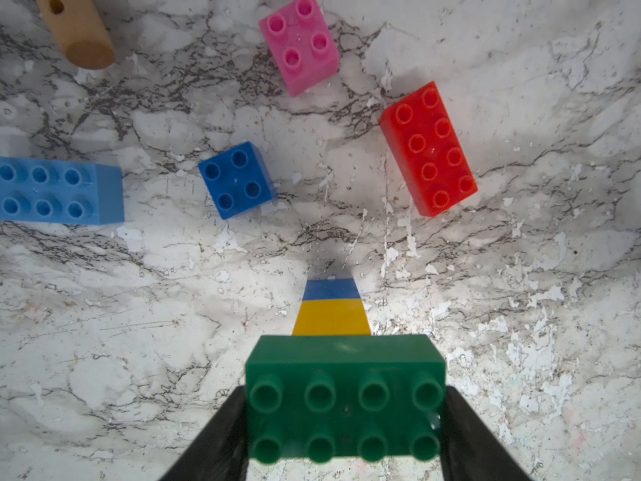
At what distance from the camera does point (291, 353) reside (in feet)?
0.271

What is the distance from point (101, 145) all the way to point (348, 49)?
0.515ft

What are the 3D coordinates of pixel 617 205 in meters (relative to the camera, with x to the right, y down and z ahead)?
(0.207, -0.023, 0.173)

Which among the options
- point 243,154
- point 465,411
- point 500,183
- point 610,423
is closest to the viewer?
point 465,411

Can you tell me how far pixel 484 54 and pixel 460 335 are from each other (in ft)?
0.571

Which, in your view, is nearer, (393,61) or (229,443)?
(229,443)

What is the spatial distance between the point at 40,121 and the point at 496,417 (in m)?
0.357

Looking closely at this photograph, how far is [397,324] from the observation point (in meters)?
0.186

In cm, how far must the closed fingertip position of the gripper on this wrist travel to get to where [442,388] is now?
3.6

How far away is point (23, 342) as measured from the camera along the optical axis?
0.189 metres

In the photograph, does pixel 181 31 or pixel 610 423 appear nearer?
pixel 181 31

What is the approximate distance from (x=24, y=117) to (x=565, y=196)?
13.40 inches

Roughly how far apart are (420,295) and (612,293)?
145mm

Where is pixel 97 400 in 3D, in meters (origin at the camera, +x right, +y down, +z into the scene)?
(-0.153, 0.104, 0.196)

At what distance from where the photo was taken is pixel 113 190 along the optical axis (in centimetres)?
16.8

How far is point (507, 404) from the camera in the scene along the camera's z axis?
0.196 metres

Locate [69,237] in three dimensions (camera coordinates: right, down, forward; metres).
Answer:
(-0.156, -0.002, 0.179)

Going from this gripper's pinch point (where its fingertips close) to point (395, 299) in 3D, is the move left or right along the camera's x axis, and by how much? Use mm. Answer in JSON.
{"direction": "right", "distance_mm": 46}

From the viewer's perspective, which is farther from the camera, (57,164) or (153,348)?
(153,348)

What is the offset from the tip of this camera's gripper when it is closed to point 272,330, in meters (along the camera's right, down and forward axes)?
(-0.039, 0.006, 0.093)

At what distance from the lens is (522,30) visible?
0.159 meters

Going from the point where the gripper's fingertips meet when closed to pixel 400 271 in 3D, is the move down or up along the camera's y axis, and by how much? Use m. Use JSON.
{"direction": "up", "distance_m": 0.032}

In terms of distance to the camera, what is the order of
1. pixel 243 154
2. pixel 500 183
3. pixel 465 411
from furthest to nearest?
pixel 500 183, pixel 243 154, pixel 465 411

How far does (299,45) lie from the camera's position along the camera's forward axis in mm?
142

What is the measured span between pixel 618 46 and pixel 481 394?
0.237 m

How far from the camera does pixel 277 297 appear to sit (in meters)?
0.184

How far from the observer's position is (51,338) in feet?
0.619
